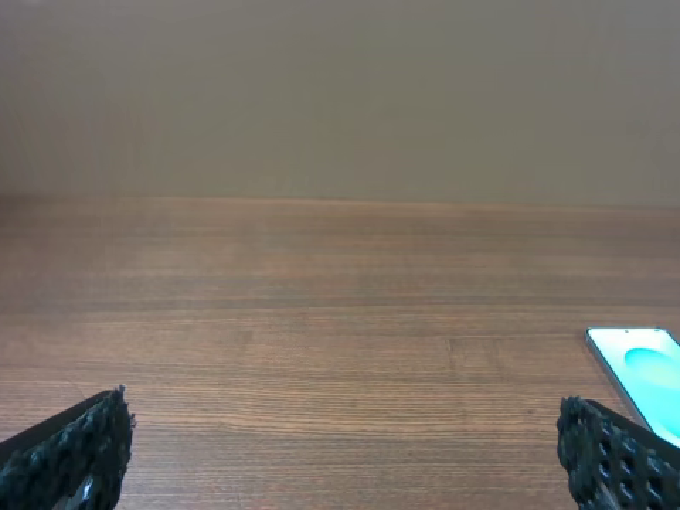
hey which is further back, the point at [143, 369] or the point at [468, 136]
point at [468, 136]

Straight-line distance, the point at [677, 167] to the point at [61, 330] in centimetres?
73.7

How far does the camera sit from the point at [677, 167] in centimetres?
59.3

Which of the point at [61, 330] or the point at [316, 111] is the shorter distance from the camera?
point at [61, 330]

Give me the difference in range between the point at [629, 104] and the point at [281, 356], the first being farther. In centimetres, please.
18.9

